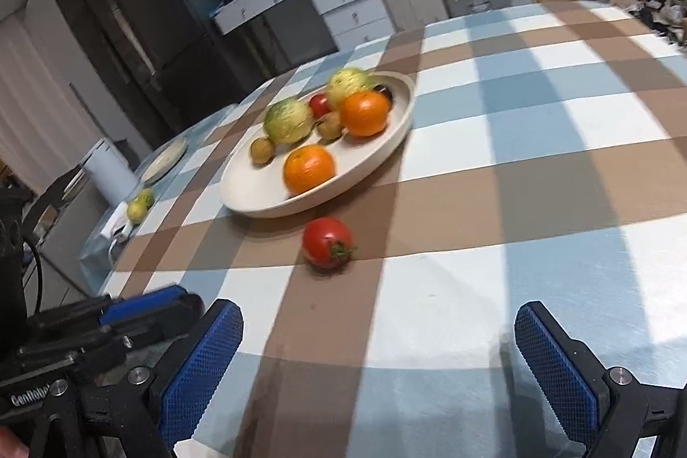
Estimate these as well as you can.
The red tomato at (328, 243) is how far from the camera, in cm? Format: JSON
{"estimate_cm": 18.4}
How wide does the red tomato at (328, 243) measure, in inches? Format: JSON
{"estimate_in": 1.2}
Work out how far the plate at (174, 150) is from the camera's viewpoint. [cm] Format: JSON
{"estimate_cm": 88.4}
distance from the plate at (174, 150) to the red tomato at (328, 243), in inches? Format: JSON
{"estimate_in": 37.4}
